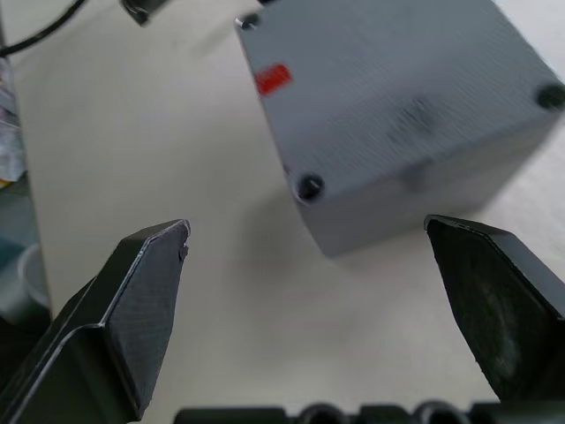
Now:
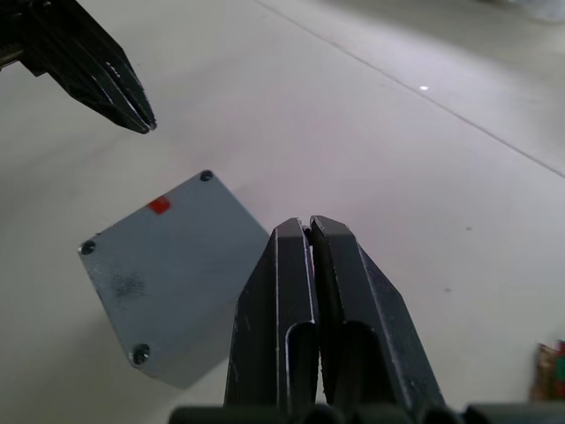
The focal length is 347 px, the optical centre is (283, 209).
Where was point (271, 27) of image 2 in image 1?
out of view
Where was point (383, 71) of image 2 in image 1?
out of view
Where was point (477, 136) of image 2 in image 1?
out of view
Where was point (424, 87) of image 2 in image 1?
out of view
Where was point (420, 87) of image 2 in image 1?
out of view
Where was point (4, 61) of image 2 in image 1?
out of view
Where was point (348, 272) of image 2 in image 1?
on the gripper
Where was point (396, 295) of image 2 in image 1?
on the gripper
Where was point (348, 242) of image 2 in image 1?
on the gripper
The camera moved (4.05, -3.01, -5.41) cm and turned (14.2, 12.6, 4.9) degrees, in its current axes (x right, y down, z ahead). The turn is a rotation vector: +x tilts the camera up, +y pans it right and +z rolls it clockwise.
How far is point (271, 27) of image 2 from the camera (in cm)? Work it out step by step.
Match in image 1: out of view, so can't triangulate
Estimated depth ≈ 35.3 cm
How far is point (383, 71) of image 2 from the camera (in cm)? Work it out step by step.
Match in image 1: out of view, so can't triangulate
Estimated depth ≈ 30.0 cm
